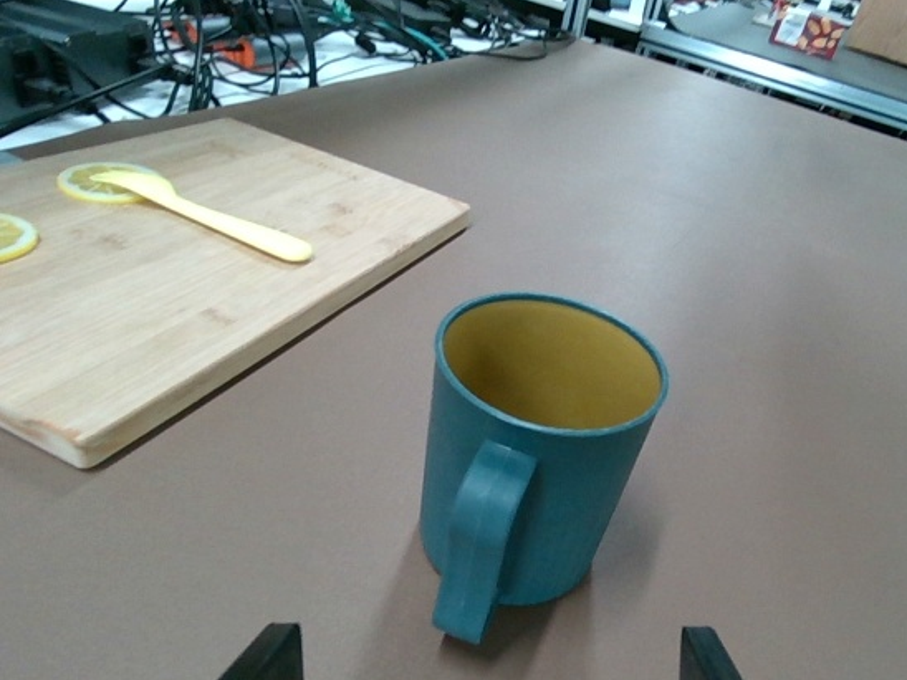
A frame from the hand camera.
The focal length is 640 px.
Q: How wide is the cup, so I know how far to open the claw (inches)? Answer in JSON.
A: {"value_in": 2.8}
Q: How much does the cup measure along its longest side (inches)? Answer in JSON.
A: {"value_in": 4.7}
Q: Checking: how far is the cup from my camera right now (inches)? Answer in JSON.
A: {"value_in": 7.6}
